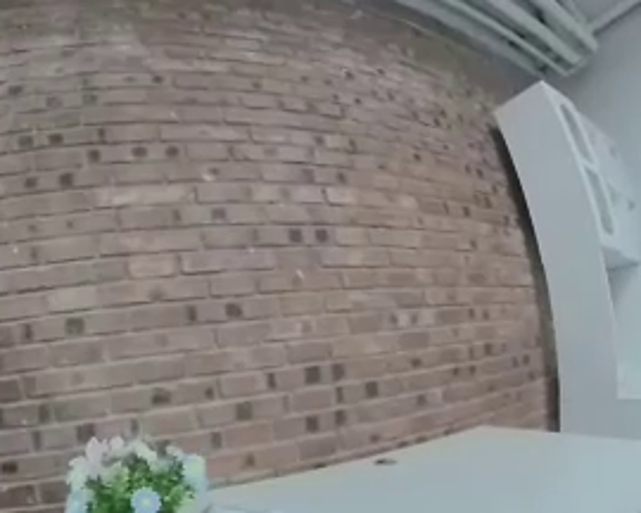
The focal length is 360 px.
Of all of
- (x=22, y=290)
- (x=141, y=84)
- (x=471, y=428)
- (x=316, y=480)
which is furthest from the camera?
(x=471, y=428)

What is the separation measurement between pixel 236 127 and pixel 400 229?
539 mm

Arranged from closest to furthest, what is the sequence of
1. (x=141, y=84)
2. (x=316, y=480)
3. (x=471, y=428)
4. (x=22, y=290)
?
(x=22, y=290), (x=316, y=480), (x=141, y=84), (x=471, y=428)

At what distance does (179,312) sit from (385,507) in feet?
1.840

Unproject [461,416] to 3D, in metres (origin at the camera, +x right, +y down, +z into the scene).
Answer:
(0.465, 0.452, 1.116)

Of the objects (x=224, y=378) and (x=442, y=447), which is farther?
(x=442, y=447)

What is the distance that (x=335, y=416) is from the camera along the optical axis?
2.855 ft

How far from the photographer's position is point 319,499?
23.37 inches

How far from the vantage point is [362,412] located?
916mm

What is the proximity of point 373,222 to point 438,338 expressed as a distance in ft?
1.248

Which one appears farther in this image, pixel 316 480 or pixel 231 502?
pixel 316 480

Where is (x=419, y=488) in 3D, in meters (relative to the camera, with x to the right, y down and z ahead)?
(0.221, 0.410, 0.637)

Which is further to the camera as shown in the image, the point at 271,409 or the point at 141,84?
the point at 141,84

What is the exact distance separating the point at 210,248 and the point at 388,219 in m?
0.554

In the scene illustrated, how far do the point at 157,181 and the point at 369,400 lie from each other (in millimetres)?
753

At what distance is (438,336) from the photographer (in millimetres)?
1137

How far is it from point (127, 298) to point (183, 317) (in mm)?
132

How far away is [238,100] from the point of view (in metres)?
1.026

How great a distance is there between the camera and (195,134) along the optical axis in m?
0.919

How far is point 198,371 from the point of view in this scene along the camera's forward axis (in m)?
0.720

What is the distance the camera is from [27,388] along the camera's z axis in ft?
1.686

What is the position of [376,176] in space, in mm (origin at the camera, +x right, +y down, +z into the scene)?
(167, -234, 1190)

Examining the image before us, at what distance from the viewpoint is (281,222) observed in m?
0.956
